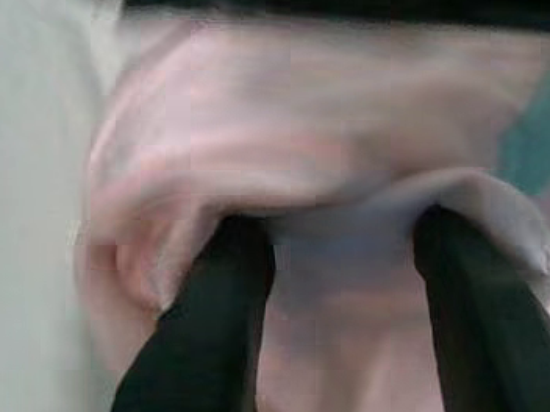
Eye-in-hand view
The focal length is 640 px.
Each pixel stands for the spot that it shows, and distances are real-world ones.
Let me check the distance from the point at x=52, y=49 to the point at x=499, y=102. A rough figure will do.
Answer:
55cm.
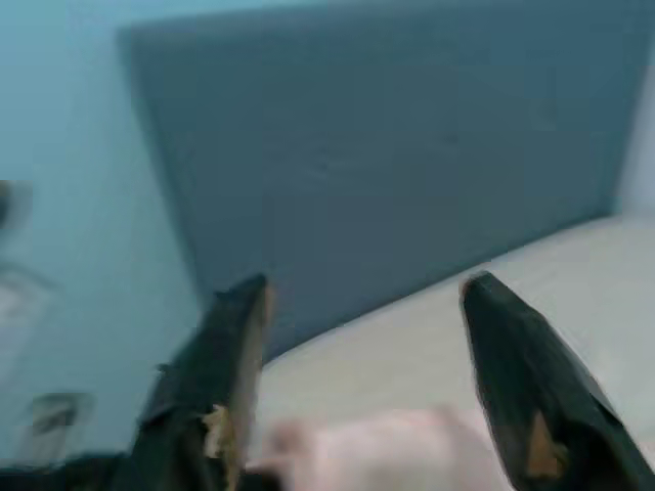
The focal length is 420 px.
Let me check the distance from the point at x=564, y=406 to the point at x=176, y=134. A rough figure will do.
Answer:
48cm.
